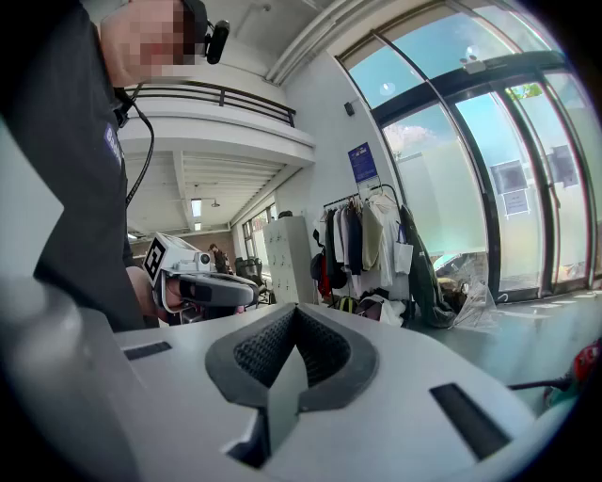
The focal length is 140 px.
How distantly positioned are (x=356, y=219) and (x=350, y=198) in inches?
15.33

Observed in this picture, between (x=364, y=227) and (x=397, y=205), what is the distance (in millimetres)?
431

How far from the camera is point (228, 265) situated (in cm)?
413.9

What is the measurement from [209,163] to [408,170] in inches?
118.66

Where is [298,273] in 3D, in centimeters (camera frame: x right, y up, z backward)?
(2.2, -63.1, -237.5)

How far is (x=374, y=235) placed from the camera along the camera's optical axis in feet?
3.903

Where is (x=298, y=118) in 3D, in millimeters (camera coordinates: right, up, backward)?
(27, 2362, -2364)

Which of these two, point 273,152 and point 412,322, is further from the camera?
point 273,152

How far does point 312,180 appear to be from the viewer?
7.682 ft

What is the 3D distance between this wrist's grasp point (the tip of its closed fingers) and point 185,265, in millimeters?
179

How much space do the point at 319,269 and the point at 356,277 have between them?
22.62 inches

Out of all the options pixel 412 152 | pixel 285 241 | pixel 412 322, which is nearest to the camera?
pixel 412 322

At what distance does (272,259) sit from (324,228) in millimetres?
1389

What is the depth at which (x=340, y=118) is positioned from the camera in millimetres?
1696

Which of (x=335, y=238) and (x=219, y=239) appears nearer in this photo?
(x=335, y=238)

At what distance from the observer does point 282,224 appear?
7.919ft

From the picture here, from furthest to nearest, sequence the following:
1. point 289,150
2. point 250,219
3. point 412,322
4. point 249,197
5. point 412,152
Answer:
1. point 250,219
2. point 249,197
3. point 289,150
4. point 412,152
5. point 412,322

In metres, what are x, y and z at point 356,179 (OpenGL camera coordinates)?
(0.772, 0.751, -1.722)

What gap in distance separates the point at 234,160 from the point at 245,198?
6.240 ft

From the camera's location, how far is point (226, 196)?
3560 mm

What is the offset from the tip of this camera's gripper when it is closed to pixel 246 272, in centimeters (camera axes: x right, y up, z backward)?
(-125.3, -85.1, -328.7)

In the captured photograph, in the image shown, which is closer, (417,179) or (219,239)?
(417,179)

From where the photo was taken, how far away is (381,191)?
1.331 m

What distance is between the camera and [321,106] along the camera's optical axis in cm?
189.9

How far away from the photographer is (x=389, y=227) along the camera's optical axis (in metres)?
1.310

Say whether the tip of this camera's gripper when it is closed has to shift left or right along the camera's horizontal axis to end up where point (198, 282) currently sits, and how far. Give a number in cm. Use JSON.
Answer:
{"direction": "left", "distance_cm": 11.6}

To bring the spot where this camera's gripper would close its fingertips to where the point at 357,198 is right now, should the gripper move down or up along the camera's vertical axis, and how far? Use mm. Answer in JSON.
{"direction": "up", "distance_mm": 494}
